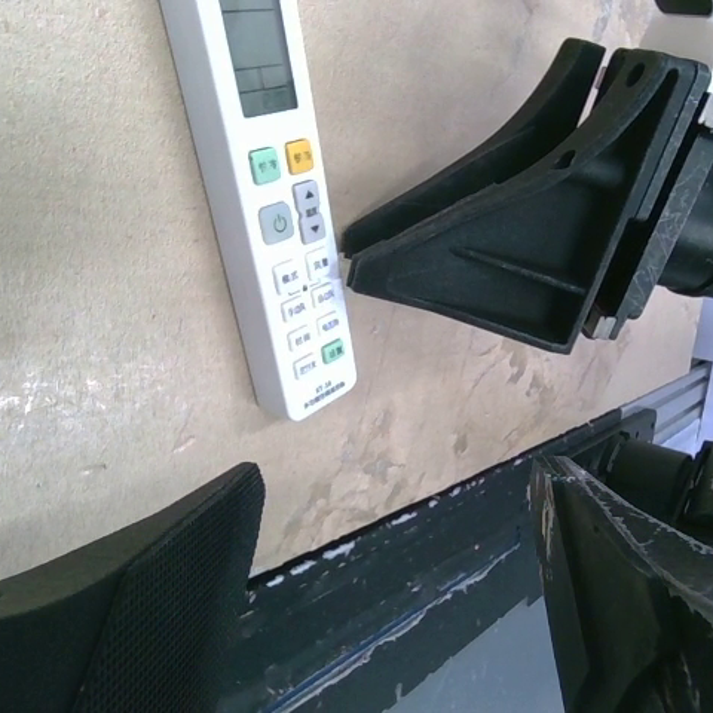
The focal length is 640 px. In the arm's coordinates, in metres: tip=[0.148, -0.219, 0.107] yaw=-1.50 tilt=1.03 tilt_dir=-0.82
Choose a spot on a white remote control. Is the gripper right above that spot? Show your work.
White remote control: pixel (238, 52)
Spot straight below the gripper: (169, 384)
Gap right in the picture ≈ 0.019 m
Gap up in the picture ≈ 0.098 m
Picture right, in the arm's axes = (cos(yaw), sin(yaw)) = (cos(-1.50), sin(-1.50)) = (0.071, -0.997)
Picture up, in the arm's axes = (-sin(yaw), cos(yaw)) = (0.997, 0.071)
Move = gap right × picture right + gap up × picture up = 0.019 × (0.071, -0.997) + 0.098 × (0.997, 0.071) = (0.099, -0.012) m
New position = tip + move = (0.148, -0.219) + (0.099, -0.012) = (0.247, -0.231) m
Length of the move = √(0.099² + (-0.012)²) = 0.100 m
Lined up (within 0.02 m)? 0.100 ≥ 0.02, so no
